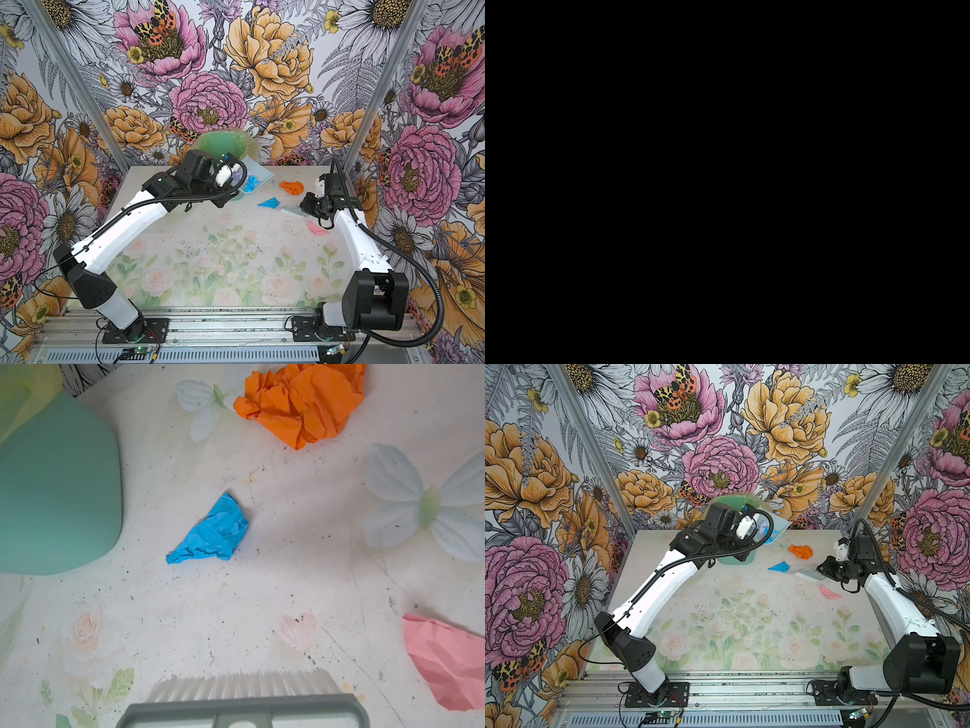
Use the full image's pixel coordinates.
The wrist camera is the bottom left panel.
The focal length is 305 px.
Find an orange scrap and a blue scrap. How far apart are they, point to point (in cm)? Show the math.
Orange scrap: pixel (306, 390), depth ≈ 27.5 cm
Blue scrap: pixel (209, 535), depth ≈ 31.5 cm
Gap in the image plane ≈ 14.9 cm
Depth gap = 31.5 - 27.5 = 4.0 cm
Distance = √(gap in the image plane² + depth gap²) = √(14.9² + 4.0²) = 15.4 cm
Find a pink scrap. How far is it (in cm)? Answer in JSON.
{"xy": [477, 667], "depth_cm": 21.2}
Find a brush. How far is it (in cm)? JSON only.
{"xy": [241, 708], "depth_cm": 11.3}
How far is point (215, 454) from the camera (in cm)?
33.1
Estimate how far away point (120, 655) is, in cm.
36.4
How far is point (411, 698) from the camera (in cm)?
22.9
